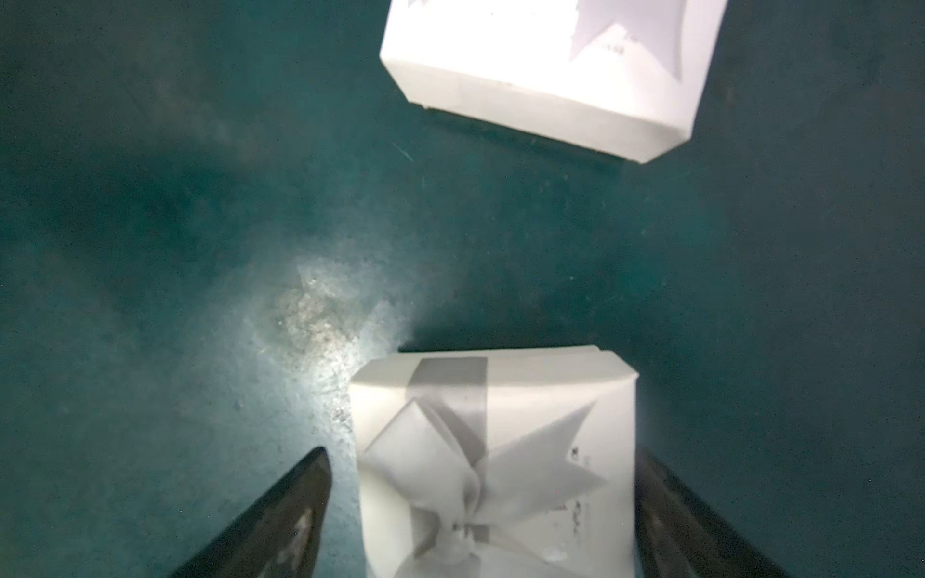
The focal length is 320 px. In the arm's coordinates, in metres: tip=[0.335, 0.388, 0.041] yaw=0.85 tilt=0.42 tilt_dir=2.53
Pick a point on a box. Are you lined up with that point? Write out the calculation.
Box: at (508, 400)
Going straight down, the gripper lands at: (472, 467)
Gap right in the image ≈ 0.009 m
Gap up in the image ≈ 0.026 m
Image right, in the arm's axes = (cos(yaw), sin(yaw)) = (cos(0.85), sin(0.85)) = (0.660, 0.751)
Image up, in the arm's axes = (-sin(yaw), cos(yaw)) = (-0.751, 0.660)
Move = gap right × image right + gap up × image up = 0.009 × (0.660, 0.751) + 0.026 × (-0.751, 0.660) = (-0.014, 0.024) m
Target = tip + move = (0.335, 0.388) + (-0.014, 0.024) = (0.321, 0.412) m
Length of the move = √((-0.014)² + 0.024²) = 0.028 m
Lined up (within 0.02 m)? 0.028 ≥ 0.02, so no
